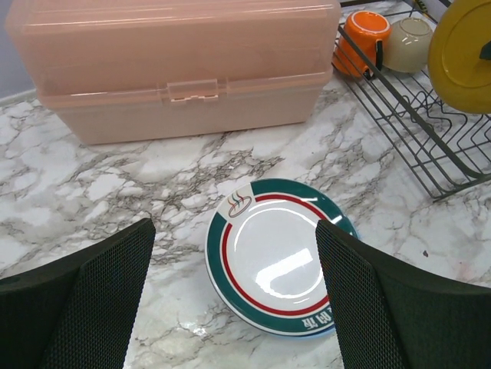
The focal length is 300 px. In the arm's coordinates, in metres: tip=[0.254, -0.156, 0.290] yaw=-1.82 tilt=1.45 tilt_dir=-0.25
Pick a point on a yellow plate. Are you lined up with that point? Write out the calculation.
Yellow plate: at (459, 73)
Where the gripper would land if it went straight down: (237, 309)
Error right in the image ≈ 0.261 m
Error up in the image ≈ 0.245 m
Image right, in the arm's axes = (cos(yaw), sin(yaw)) = (cos(-1.82), sin(-1.82)) = (-0.247, -0.969)
Image up, in the arm's axes = (-sin(yaw), cos(yaw)) = (0.969, -0.247)
Move = error right × image right + error up × image up = 0.261 × (-0.247, -0.969) + 0.245 × (0.969, -0.247) = (0.173, -0.313) m
New position = tip + move = (0.254, -0.156) + (0.173, -0.313) = (0.427, -0.469) m
Length of the move = √(0.173² + (-0.313)²) = 0.358 m
Lined up (within 0.02 m)? 0.358 ≥ 0.02, so no
